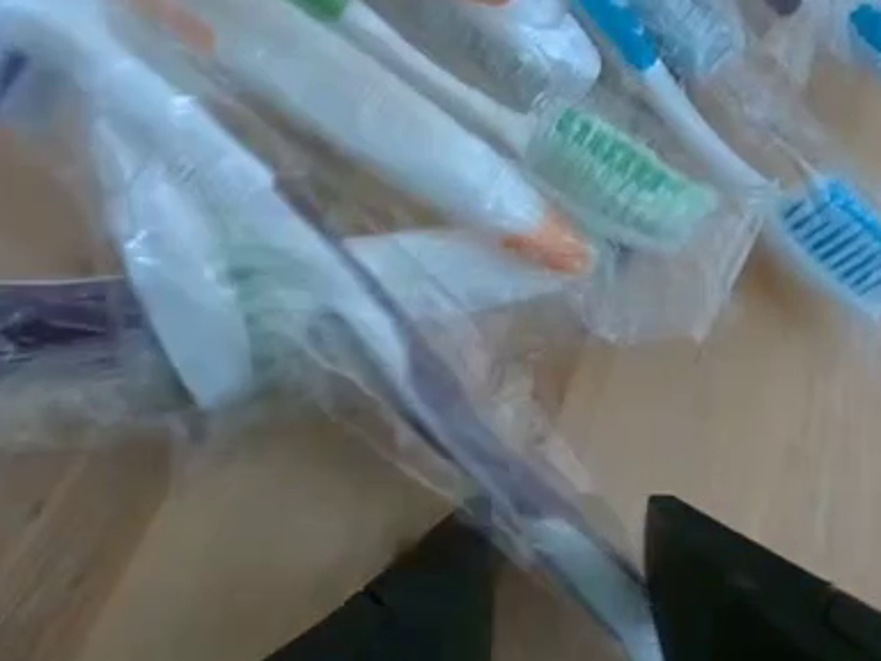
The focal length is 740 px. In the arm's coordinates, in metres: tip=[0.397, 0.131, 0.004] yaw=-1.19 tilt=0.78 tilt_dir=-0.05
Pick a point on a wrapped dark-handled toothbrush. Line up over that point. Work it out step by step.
Wrapped dark-handled toothbrush: at (565, 572)
Where the gripper would land: (566, 522)
Gap right in the picture: about 0.001 m
Gap up in the picture: about -0.007 m
Picture right, in the arm's axes = (cos(yaw), sin(yaw)) = (cos(-1.19), sin(-1.19)) = (0.372, -0.928)
Picture up, in the arm's axes = (-sin(yaw), cos(yaw)) = (0.928, 0.372)
Move = gap right * picture right + gap up * picture up = 0.001 * (0.372, -0.928) + (-0.007) * (0.928, 0.372) = (-0.006, -0.004) m
New position = tip + move = (0.397, 0.131) + (-0.006, -0.004) = (0.391, 0.127) m
Length of the move = sqrt((-0.006)^2 + (-0.004)^2) = 0.007 m
Already lined up (within 0.02 m)? 0.007 < 0.02, so yes
